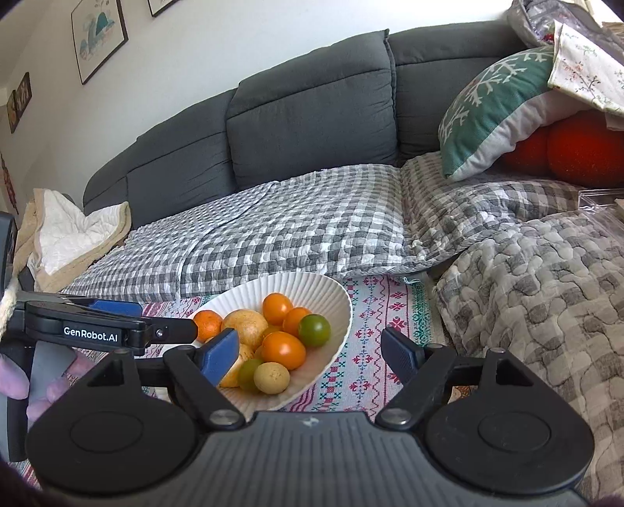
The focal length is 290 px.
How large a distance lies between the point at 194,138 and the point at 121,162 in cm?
53.9

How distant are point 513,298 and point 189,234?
583mm

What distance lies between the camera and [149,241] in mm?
675

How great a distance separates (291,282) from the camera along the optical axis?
0.345 metres

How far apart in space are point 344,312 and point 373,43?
0.843 meters

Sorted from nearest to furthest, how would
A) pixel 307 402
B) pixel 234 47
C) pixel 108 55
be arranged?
pixel 307 402, pixel 234 47, pixel 108 55

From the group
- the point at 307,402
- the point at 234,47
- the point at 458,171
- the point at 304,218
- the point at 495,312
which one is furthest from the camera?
the point at 234,47

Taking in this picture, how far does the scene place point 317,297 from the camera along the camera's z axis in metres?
0.307

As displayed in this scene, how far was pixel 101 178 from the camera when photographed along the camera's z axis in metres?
1.251

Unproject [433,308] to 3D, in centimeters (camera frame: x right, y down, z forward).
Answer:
(12.4, 4.4, 27.0)

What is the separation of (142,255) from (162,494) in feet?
2.152

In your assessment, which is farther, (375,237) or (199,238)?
(199,238)

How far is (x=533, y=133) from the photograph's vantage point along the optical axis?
0.942 feet

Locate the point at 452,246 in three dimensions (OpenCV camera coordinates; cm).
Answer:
(14.9, -1.9, 27.7)

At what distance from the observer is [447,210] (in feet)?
1.047

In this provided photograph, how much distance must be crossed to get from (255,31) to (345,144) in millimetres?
683

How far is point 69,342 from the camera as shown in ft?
0.381

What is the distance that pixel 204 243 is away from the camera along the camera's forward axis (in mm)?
509

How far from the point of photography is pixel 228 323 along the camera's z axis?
0.282 metres

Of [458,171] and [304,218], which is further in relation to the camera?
[304,218]

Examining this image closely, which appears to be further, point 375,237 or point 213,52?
point 213,52

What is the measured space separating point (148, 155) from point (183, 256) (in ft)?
2.976

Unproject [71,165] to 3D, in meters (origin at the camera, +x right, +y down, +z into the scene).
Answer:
(-1.662, -0.698, 1.429)
